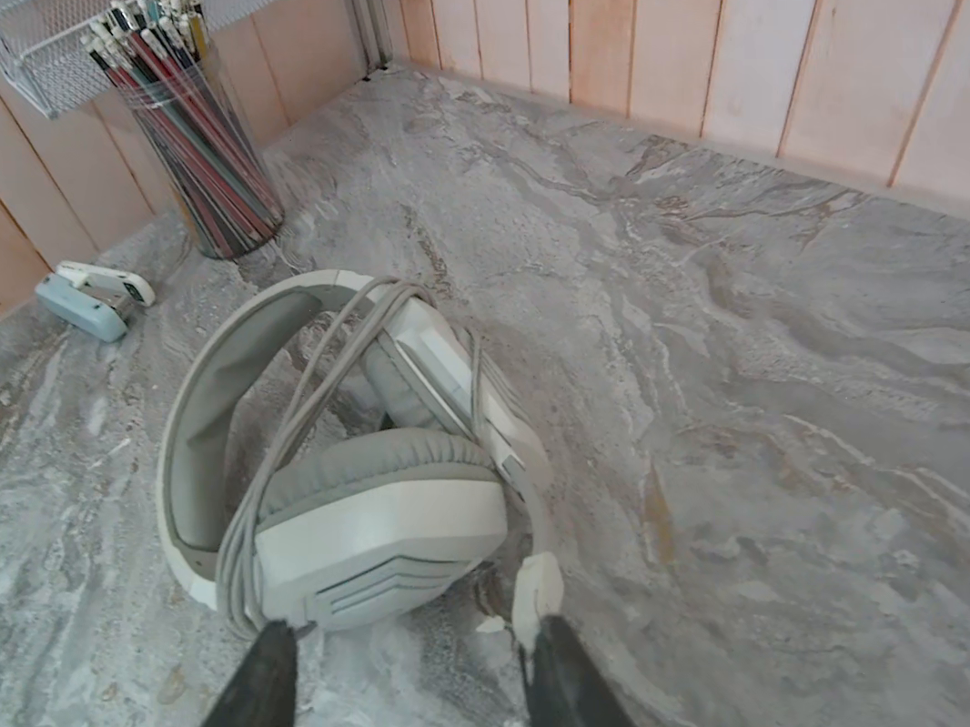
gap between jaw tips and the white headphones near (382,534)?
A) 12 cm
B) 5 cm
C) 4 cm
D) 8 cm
A)
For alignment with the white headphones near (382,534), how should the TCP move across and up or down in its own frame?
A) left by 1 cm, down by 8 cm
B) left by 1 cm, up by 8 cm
A)
